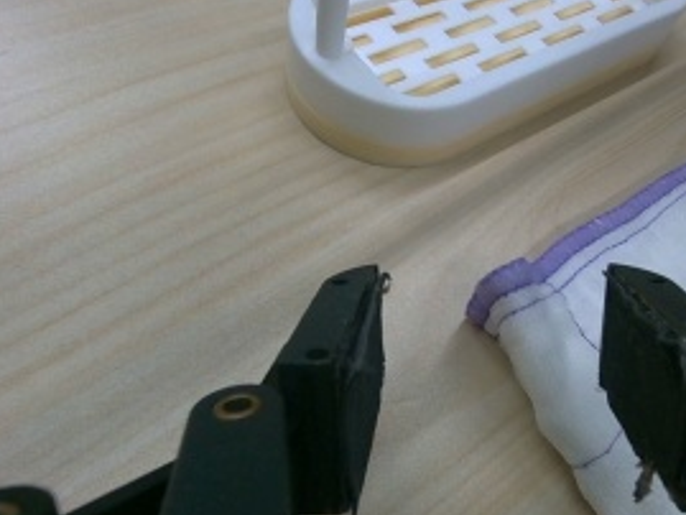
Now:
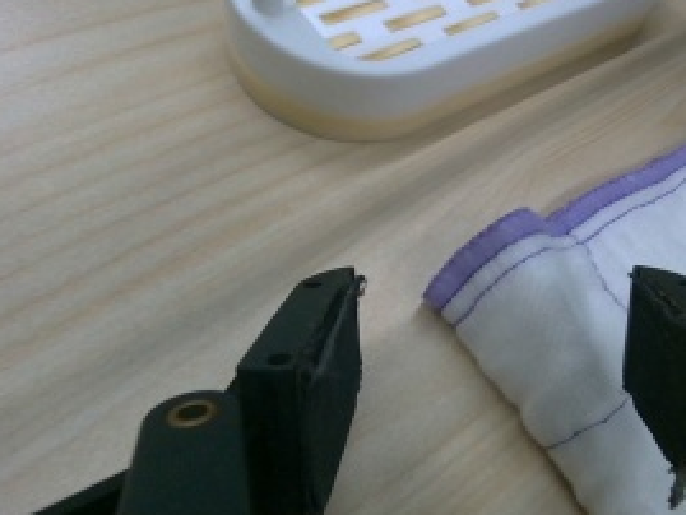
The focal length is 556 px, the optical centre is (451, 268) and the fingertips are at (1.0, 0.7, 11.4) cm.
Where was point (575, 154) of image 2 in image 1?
[599, 173]
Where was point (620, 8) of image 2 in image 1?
[636, 41]
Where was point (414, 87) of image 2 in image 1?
[453, 119]
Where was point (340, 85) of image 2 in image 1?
[388, 117]
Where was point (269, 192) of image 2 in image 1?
[329, 213]
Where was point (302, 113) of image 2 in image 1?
[355, 142]
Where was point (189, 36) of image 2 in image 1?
[255, 76]
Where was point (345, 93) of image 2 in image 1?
[393, 124]
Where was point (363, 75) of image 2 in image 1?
[409, 108]
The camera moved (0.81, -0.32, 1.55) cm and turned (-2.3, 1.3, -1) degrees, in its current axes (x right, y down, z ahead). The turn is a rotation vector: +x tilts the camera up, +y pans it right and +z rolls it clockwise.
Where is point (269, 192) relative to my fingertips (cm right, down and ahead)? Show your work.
Match in image 1: (329, 213)
Lens distortion: small
With the camera's turn undone = (329, 213) rotated by (2.3, -1.3, 1) degrees = (316, 188)
Disparity in x = 316 - 269 = 47 px
Pixels from centre = 316 - 451 = -135 px
Depth = (focal length * move right - pixels from centre * move ahead) / disparity = (556 * 0.81 - (-135) * 1.55) / 47 = (450.36 - (-209.25)) / 47 = 659.61 / 47 = 14.0 cm
Right of the camera = (x - centre x) * depth / focal length = (269 - 451) * 14.0 / 556 = -4.6 cm
Down from the camera = (y - centre y) * depth / focal length = (192 - 268) * 14.0 / 556 = -1.9 cm
From the fingertips = (right, down, depth) - fingertips = (-4.6, -1.9, 14.0) - (1.0, 0.7, 11.4) = (-5.6, -2.6, 2.6) cm
Would the fingertips close on that exact spot? no
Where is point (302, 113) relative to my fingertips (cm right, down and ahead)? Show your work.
Match in image 1: (355, 142)
Lens distortion: small
With the camera's turn undone = (355, 142) rotated by (2.3, -1.3, 1) degrees = (343, 116)
Disparity in x = 343 - 302 = 41 px
Pixels from centre = 343 - 451 = -108 px
Depth = (focal length * move right - pixels from centre * move ahead) / disparity = (556 * 0.81 - (-108) * 1.55) / 41 = (450.36 - (-167.4)) / 41 = 617.76 / 41 = 15.1 cm
Right of the camera = (x - centre x) * depth / focal length = (302 - 451) * 15.1 / 556 = -4.0 cm
Down from the camera = (y - centre y) * depth / focal length = (113 - 268) * 15.1 / 556 = -4.2 cm
From the fingertips = (right, down, depth) - fingertips = (-4.0, -4.2, 15.1) - (1.0, 0.7, 11.4) = (-5.0, -4.9, 3.7) cm
Would the fingertips close on that exact spot? no
